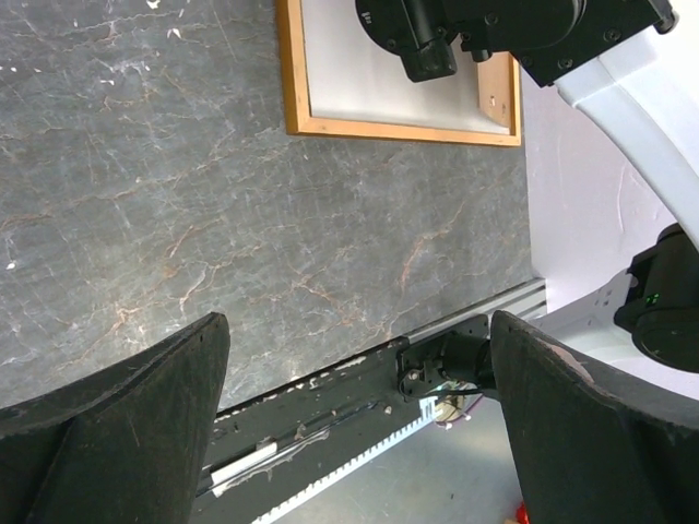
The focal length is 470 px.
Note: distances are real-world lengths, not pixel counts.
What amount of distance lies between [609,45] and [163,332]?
36.5 centimetres

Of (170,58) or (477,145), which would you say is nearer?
(170,58)

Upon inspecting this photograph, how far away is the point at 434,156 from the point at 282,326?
312 millimetres

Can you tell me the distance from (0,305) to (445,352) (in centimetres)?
48.4

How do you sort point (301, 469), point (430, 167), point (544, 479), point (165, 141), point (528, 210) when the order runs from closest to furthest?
point (544, 479) < point (165, 141) < point (301, 469) < point (430, 167) < point (528, 210)

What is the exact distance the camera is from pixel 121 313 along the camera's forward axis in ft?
1.227

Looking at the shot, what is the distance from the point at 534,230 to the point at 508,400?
2.567 feet

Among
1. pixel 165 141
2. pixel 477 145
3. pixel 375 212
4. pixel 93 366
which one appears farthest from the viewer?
pixel 477 145

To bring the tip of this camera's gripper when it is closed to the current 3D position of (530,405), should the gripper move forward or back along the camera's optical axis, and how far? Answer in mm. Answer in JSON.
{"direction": "back", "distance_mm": 38}

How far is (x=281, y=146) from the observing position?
467 millimetres

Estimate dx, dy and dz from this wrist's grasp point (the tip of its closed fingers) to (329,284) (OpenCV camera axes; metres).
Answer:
(-0.024, 0.005, 0.365)

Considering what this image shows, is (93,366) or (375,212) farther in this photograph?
(375,212)

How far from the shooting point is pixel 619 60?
201mm

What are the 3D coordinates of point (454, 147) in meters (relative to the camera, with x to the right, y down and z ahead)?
(0.147, -0.159, 0.654)

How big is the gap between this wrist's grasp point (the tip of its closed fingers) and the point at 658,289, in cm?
26.9

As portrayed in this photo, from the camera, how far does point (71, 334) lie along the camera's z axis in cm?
35.2

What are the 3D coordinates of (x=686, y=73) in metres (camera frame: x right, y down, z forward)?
(0.146, -0.081, 0.198)

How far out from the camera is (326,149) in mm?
504

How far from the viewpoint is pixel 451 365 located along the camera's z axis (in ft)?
2.035

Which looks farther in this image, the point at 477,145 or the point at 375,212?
the point at 477,145

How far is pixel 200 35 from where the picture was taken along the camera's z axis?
1.334 ft

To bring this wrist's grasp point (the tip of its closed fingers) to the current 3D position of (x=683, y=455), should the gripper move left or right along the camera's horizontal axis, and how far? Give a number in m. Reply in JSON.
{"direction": "right", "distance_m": 0.040}

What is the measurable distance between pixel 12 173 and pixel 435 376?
19.81 inches

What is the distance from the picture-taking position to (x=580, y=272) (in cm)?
80.5

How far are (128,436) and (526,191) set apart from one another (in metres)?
0.809

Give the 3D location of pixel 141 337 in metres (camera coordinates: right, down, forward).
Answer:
(-0.168, 0.061, 0.385)

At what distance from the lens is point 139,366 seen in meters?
0.100
